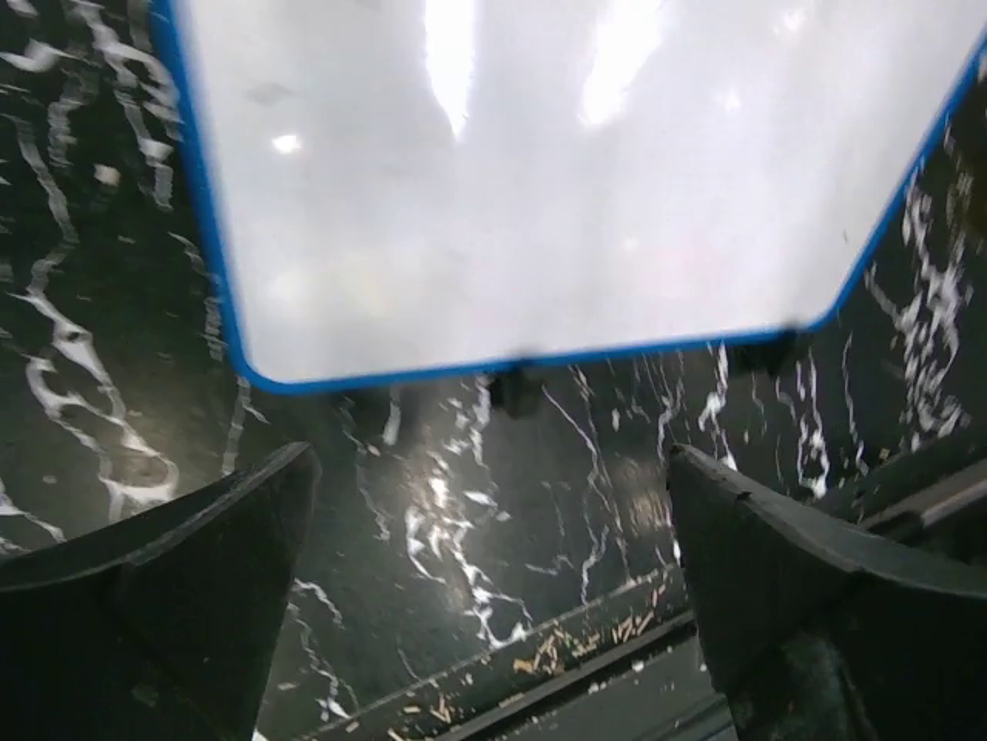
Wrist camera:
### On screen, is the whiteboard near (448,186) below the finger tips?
no

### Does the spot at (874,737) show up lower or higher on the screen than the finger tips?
lower

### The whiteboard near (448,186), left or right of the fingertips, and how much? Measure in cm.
1.5 cm to the left

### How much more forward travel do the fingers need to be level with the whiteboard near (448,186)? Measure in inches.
4.0 in

